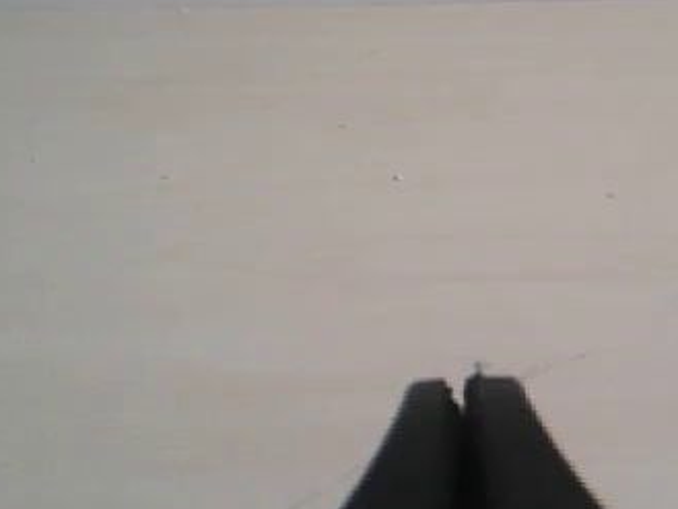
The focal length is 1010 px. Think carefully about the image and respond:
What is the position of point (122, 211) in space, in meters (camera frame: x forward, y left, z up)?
(0.509, 0.104, 0.022)

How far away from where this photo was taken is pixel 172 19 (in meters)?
0.69

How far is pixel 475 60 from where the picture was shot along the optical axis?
603 mm

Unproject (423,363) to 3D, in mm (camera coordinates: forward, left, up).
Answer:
(401, -33, -43)

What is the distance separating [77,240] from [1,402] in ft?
0.34

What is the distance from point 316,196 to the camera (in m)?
0.50

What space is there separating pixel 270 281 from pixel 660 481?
0.19m

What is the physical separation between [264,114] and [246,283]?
0.15 meters

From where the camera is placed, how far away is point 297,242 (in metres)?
0.47

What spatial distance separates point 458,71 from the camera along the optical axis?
59.3 centimetres

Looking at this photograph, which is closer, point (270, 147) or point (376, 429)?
point (376, 429)

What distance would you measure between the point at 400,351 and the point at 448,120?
0.601ft

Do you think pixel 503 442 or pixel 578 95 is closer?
pixel 503 442

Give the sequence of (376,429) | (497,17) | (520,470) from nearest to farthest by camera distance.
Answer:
(520,470)
(376,429)
(497,17)

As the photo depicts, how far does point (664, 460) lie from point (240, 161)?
0.28m

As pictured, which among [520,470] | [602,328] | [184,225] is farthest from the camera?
[184,225]

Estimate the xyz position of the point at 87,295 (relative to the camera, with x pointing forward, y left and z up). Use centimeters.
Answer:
(45.9, 10.8, -1.7)

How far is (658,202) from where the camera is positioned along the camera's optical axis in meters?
0.47

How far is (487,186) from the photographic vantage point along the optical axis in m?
0.49

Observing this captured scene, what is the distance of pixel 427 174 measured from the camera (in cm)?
50.8

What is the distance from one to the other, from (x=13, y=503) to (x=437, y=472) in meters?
0.31

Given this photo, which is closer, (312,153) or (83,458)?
(83,458)

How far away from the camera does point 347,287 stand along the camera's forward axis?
1.456 ft
